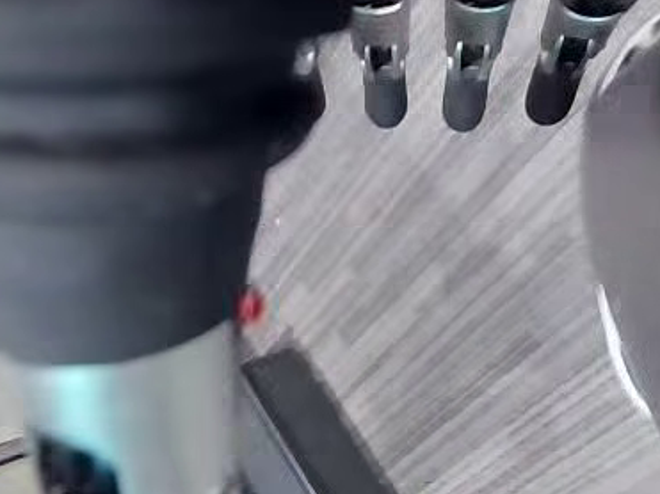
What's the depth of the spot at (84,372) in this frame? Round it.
7 cm
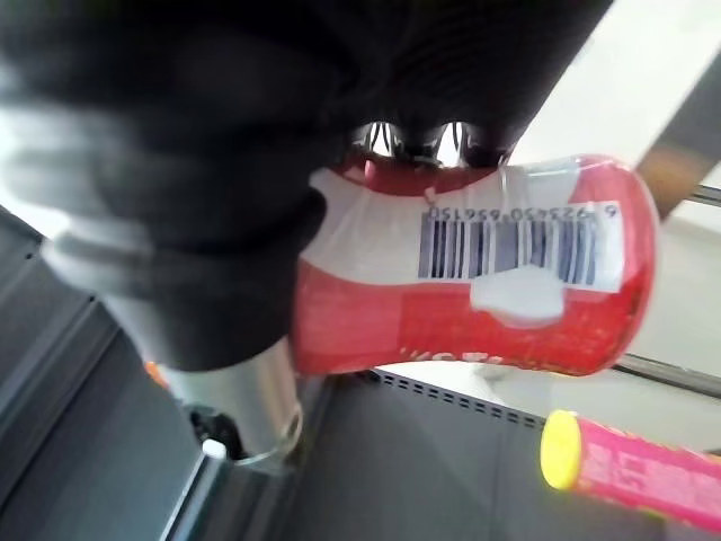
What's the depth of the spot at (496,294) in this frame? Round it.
8 cm
